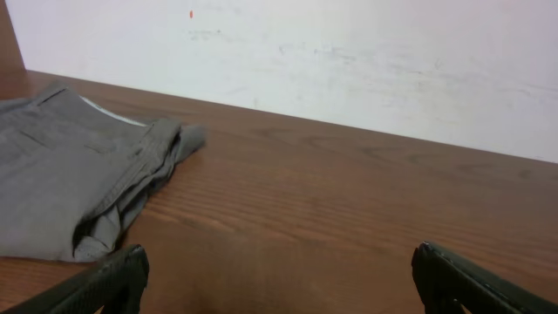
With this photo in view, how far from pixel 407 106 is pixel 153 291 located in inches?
22.03

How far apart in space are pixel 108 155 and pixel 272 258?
0.723 feet

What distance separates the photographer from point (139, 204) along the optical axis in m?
0.323

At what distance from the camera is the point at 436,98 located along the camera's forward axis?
0.581 meters

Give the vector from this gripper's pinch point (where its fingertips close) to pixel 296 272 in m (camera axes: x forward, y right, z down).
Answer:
(0.193, 0.016, 0.083)

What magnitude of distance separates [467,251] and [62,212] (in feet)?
1.468

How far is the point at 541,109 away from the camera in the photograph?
580 mm

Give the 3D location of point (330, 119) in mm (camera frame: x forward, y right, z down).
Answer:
(617, 109, -85)

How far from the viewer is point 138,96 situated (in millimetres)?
582

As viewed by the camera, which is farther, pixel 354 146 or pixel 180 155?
pixel 354 146

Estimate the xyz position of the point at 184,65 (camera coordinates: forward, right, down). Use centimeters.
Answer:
(57.7, -19.7, -18.8)

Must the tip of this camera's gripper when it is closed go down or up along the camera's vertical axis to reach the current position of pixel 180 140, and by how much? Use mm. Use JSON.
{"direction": "up", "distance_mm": 58}

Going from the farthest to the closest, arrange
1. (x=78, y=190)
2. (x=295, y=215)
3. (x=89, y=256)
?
(x=295, y=215)
(x=78, y=190)
(x=89, y=256)

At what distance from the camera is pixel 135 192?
30.6 cm

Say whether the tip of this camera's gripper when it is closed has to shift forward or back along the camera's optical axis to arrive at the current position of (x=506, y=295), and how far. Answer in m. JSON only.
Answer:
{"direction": "back", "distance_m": 0.036}

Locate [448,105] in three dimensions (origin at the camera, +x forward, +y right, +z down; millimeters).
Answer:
(587, 350, -109)

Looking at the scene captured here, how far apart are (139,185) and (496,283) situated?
1.062 ft

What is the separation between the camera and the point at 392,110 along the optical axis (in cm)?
59.8

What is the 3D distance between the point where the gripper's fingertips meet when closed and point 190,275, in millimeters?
206

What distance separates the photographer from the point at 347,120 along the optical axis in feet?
2.025

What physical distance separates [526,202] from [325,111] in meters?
0.390

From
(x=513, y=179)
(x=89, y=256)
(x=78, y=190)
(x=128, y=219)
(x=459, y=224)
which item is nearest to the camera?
(x=89, y=256)

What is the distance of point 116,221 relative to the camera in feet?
0.910

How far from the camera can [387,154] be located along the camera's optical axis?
0.541 meters

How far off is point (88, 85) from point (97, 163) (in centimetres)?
38.3

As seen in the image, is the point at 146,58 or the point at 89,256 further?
the point at 146,58

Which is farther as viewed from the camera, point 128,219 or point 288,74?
point 288,74
